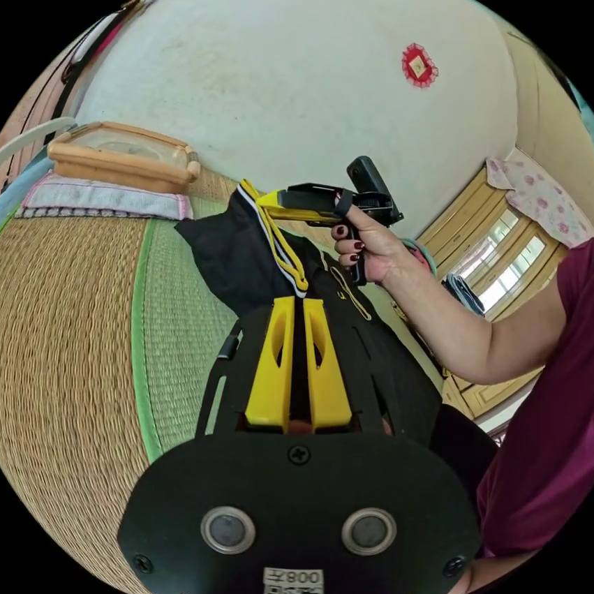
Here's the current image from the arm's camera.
the surface at (193, 336) depth value - 0.239 metres
the surface at (426, 236) depth value - 1.936 metres
the surface at (326, 287) depth value - 0.603 metres
the surface at (304, 444) depth value - 0.048 metres
the surface at (174, 373) depth value - 0.188 metres
the surface at (400, 327) depth value - 0.855 metres
line length the surface at (422, 255) to the surface at (326, 287) - 1.483 metres
viewer distance to the surface at (422, 255) - 1.566 metres
